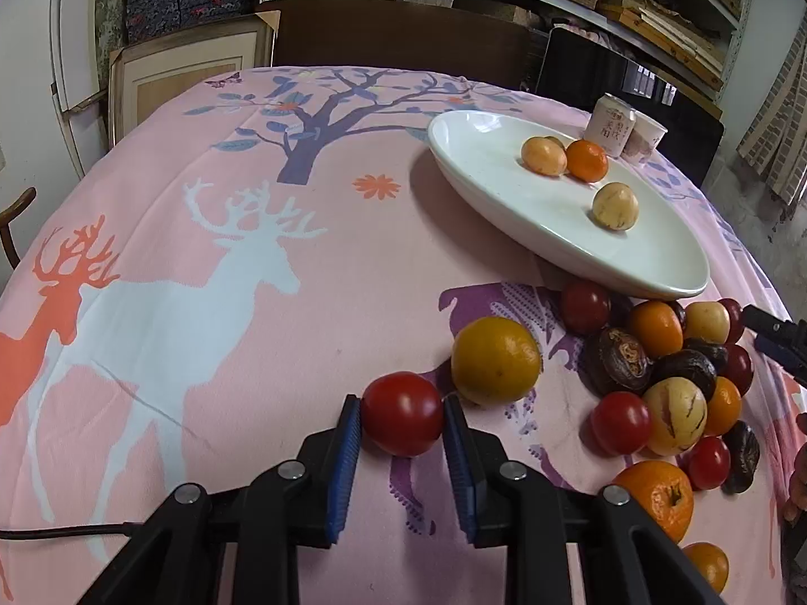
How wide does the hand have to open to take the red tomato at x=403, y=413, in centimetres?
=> 2.8cm.
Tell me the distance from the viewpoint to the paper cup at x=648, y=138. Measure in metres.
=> 0.369m.
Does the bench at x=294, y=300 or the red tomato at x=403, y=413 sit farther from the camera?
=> The bench.
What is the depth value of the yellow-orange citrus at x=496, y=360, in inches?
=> 4.9in.
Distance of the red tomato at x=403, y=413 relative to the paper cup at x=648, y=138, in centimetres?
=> 55.4cm.
